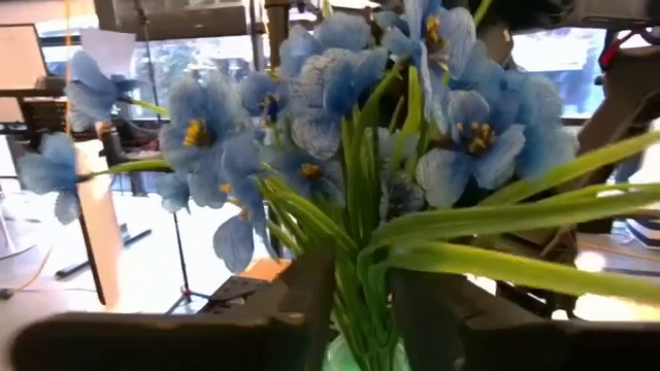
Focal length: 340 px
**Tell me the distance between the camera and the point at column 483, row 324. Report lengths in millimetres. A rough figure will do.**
about 53mm

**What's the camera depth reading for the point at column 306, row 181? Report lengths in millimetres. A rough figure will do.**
about 109mm

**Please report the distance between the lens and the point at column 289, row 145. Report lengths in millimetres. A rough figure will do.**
about 110mm

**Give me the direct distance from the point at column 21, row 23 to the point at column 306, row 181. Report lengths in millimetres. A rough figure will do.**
about 4004mm

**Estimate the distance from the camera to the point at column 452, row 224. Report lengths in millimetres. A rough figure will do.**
about 87mm

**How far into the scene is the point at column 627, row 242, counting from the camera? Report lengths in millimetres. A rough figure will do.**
about 2394mm

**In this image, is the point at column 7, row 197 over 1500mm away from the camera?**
yes

